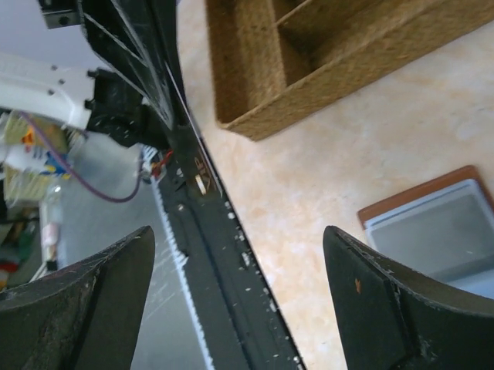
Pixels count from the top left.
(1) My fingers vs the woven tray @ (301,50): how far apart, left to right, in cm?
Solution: Just about 6.7 cm right.
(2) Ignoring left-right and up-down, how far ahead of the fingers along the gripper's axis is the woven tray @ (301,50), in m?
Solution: 0.293 m from the fingertips.
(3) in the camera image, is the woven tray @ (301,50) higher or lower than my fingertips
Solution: The woven tray @ (301,50) is higher in the camera image.
